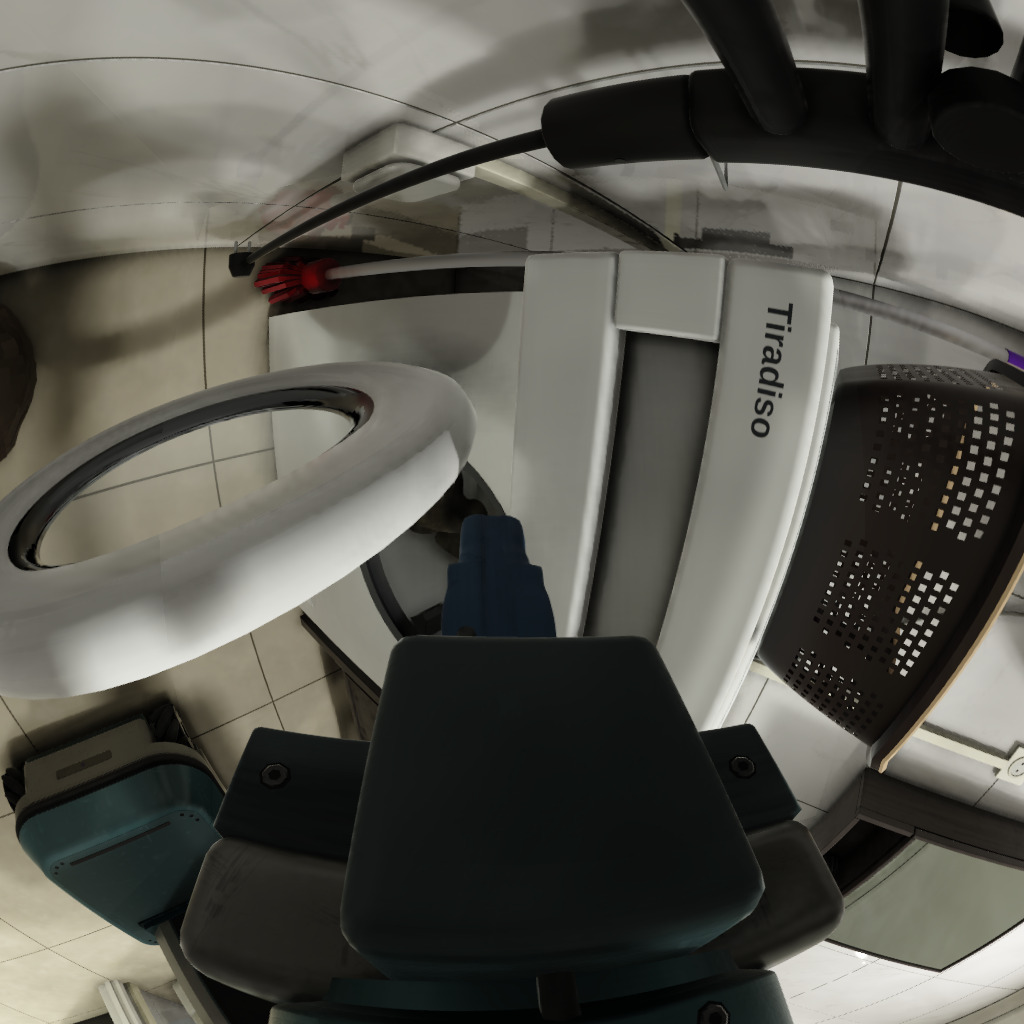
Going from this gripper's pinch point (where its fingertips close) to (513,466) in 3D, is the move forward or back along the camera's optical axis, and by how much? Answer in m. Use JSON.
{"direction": "forward", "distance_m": 0.033}

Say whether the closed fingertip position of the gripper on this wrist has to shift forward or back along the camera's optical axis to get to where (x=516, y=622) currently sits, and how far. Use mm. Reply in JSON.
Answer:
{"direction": "back", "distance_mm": 65}

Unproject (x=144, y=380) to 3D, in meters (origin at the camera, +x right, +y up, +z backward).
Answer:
(-0.604, 0.216, -0.543)

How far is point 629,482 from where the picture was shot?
182 mm

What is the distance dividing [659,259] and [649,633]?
0.509 ft

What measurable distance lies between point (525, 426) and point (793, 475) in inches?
4.33

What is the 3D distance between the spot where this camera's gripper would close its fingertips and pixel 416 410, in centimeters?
12.6

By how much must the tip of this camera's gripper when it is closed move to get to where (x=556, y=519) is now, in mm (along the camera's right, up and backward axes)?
(27, 6, -24)

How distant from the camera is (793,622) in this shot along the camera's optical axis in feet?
1.19

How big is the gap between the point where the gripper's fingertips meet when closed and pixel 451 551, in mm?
627

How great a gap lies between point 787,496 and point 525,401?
11.1 centimetres

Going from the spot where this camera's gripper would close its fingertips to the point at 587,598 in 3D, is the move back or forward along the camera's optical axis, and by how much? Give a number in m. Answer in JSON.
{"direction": "forward", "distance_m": 0.036}

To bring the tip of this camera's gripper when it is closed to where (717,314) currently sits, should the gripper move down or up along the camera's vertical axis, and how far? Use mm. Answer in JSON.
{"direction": "up", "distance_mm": 73}

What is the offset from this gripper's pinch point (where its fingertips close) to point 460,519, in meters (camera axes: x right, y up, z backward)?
(-0.079, -0.004, -0.587)

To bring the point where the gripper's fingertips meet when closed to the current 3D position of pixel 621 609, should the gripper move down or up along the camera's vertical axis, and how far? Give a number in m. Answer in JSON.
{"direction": "down", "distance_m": 0.036}

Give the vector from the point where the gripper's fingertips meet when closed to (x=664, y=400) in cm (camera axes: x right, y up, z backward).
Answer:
(6.6, 5.2, 0.6)

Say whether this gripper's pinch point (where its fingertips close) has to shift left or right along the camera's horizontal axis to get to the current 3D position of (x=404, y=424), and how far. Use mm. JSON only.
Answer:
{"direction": "left", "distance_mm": 51}

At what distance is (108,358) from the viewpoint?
48.0 cm

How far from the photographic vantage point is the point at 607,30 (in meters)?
0.12

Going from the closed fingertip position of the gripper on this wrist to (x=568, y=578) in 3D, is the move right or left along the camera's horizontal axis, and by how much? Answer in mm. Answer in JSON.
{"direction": "right", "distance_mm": 33}
